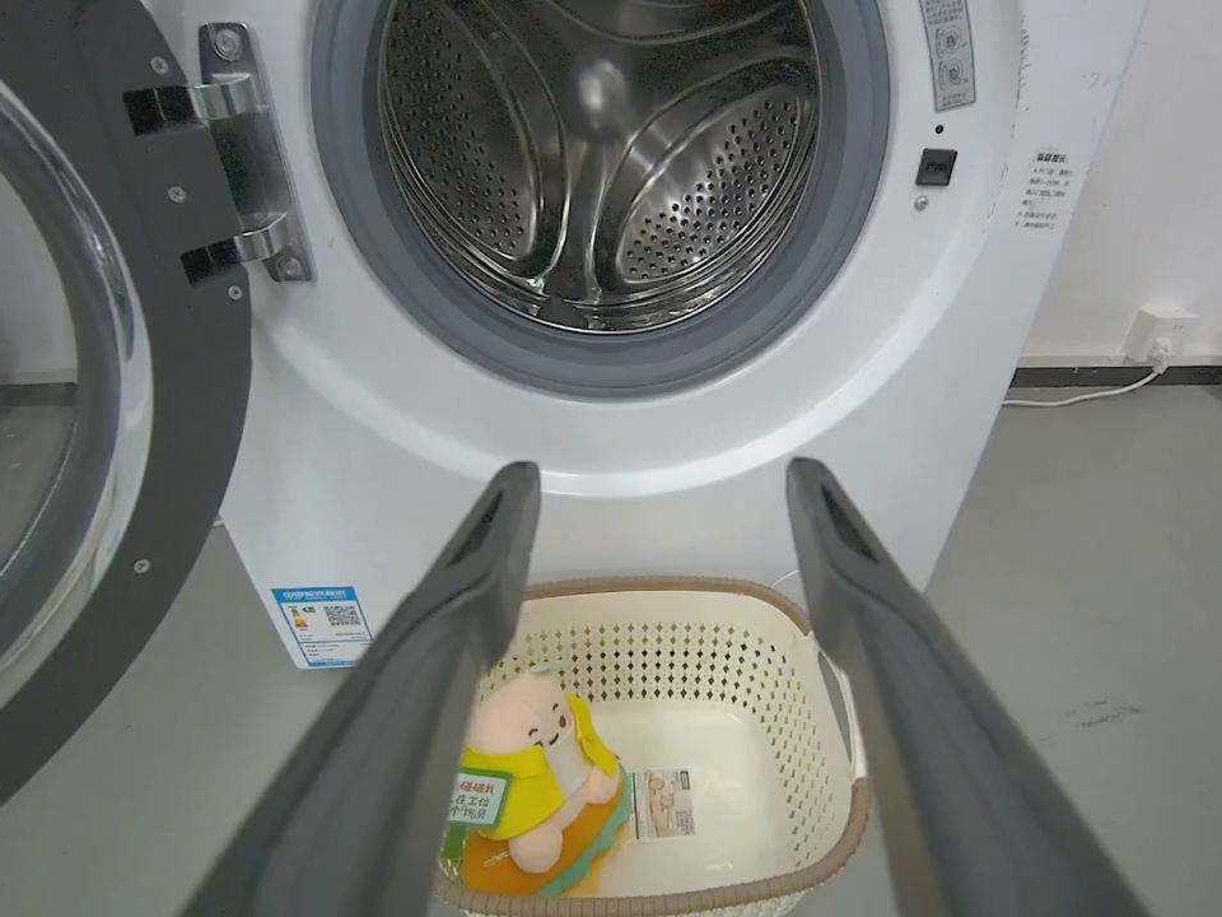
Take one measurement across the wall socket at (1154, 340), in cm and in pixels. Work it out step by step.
Actual size ≈ 10.7 cm
Edges: (1143, 363), (1172, 305)
Size in pixels = sqrt((1172 - 1143)^2 + (363 - 305)^2) = 65 px
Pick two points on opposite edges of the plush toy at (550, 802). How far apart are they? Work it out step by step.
Actual size ≈ 14.2 cm
Edges: (491, 695), (587, 870)
Size in pixels = sqrt((587 - 491)^2 + (870 - 695)^2) = 200 px
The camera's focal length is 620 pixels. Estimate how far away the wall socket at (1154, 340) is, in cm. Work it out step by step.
Depth = focal length * actual size / size in pixels = 620 * 10.7 / 65 = 102.1 cm
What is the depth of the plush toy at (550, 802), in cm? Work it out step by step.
Depth = focal length * actual size / size in pixels = 620 * 14.2 / 200 = 44.0 cm
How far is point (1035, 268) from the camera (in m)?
0.412
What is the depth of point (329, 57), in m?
0.326
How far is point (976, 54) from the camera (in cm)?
35.1
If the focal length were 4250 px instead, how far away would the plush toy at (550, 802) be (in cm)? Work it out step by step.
Depth = focal length * actual size / size in pixels = 4250 * 14.2 / 200 = 301.8 cm
